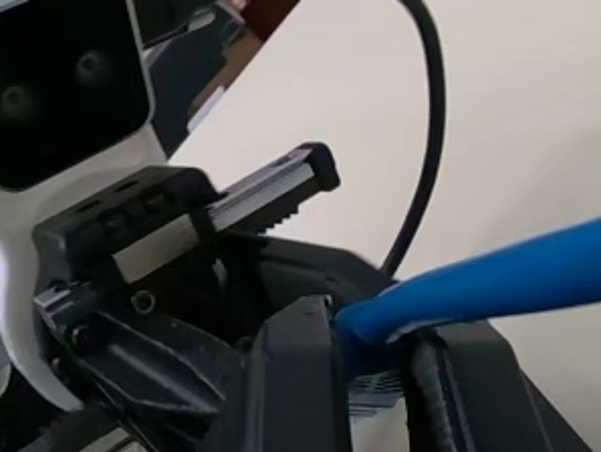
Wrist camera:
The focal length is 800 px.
Which has the lower depth value, pixel (113, 424) or pixel (126, 364)?
pixel (126, 364)

How much distance separates the camera from pixel (355, 263)? In inches, please. Digits only.
5.8

Work out how far pixel (134, 346) is from the camera's viewpoint. In inches, please. Digits only.
5.7

What's the range from the camera to pixel (51, 166)? In inches, please. Digits only.
6.5

What depth would a depth sensor at the camera report for pixel (35, 376)? In inches, please. Digits only.
7.1

